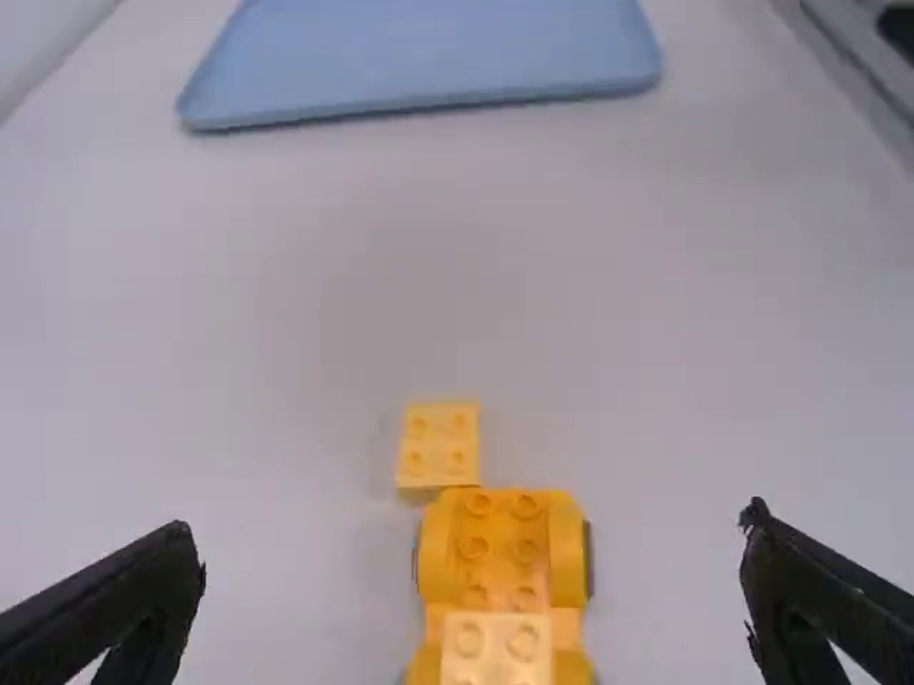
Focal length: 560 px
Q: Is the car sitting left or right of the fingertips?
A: right
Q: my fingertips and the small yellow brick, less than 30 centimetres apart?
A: yes
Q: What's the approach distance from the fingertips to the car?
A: 7.0 centimetres
